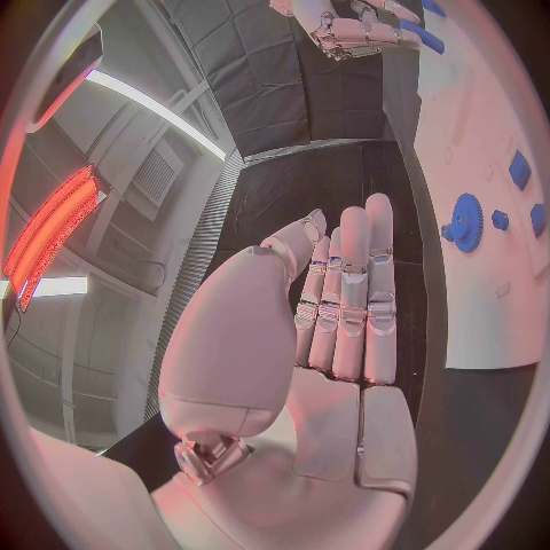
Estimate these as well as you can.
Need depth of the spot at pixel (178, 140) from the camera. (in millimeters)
1477 mm
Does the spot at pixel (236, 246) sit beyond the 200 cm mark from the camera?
no
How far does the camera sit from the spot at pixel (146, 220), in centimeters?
135.0 cm
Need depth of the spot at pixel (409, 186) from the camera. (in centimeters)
66.2 cm
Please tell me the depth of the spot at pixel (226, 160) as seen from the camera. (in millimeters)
1546 mm
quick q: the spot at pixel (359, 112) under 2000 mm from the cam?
yes
